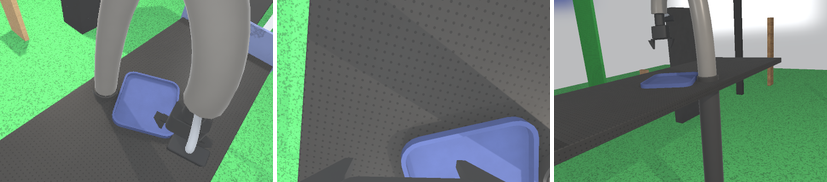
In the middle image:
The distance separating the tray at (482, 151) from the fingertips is 19.5 centimetres.
